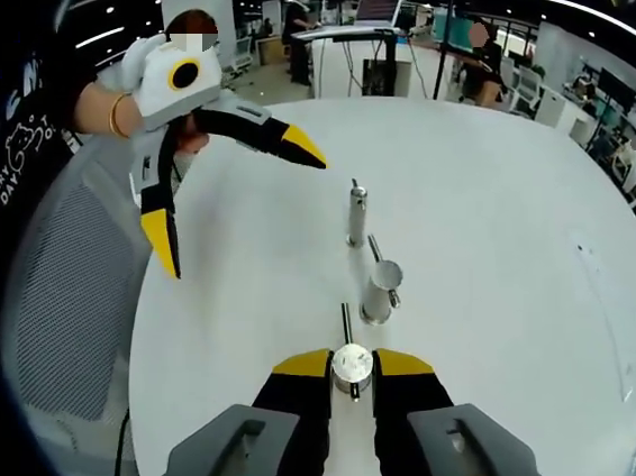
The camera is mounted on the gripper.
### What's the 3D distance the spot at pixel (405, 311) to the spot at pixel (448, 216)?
About 0.129 m.

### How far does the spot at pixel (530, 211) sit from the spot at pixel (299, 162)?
That's roughly 0.315 m.

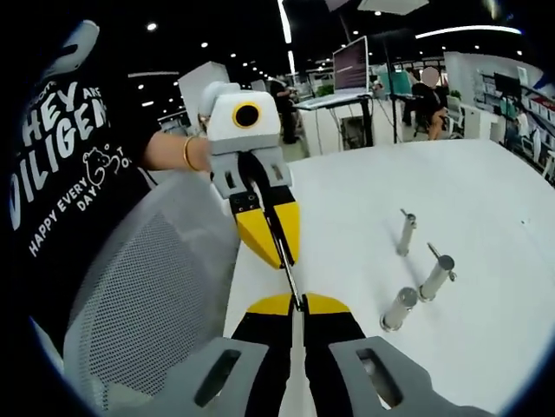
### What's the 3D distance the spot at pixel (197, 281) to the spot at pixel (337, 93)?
About 0.926 m.

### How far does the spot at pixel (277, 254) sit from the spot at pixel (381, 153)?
That's roughly 0.506 m.

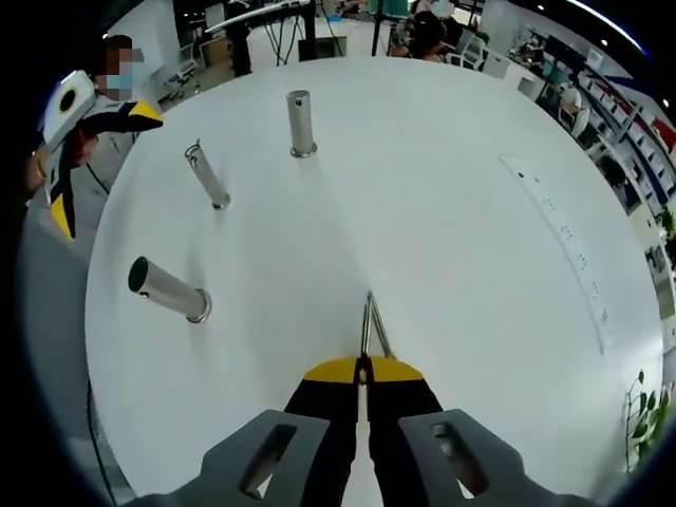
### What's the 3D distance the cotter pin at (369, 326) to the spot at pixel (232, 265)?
About 0.105 m.

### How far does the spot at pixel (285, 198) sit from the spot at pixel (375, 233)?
That's roughly 0.080 m.

